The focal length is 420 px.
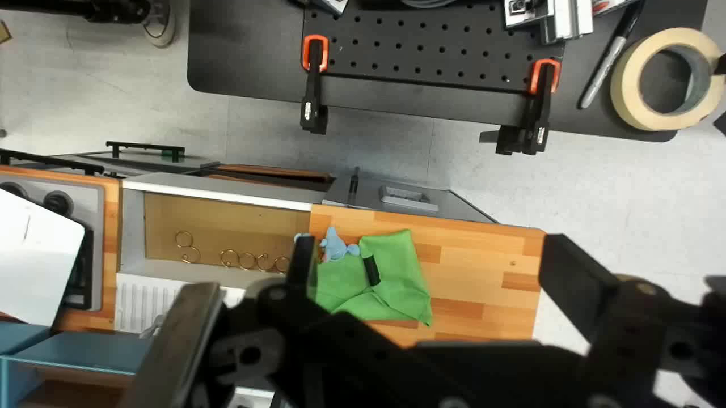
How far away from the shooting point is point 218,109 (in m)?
1.289

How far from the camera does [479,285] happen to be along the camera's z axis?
709mm

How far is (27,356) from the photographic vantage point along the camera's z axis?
0.610 metres

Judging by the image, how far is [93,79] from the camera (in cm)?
128.4

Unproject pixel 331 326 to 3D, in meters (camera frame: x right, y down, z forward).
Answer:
(-0.008, 0.027, 0.093)

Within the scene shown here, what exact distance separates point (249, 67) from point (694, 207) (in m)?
1.353

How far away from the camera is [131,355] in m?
0.648

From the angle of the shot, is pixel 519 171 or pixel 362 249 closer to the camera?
pixel 362 249

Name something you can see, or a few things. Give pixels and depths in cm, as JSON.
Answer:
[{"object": "black table", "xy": [256, 63], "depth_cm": 69.1}, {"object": "sink", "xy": [198, 212], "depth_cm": 80.7}]

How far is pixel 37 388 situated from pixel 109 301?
157mm

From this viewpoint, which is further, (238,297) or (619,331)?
(238,297)

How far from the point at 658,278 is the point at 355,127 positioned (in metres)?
1.065

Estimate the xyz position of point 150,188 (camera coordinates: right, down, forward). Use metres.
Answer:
(-0.385, -0.031, 0.744)

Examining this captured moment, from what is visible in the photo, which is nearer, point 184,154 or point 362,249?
point 362,249

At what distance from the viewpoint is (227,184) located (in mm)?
801

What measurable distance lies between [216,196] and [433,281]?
1.331 feet

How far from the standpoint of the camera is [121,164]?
36.90 inches

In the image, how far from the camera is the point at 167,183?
29.85 inches
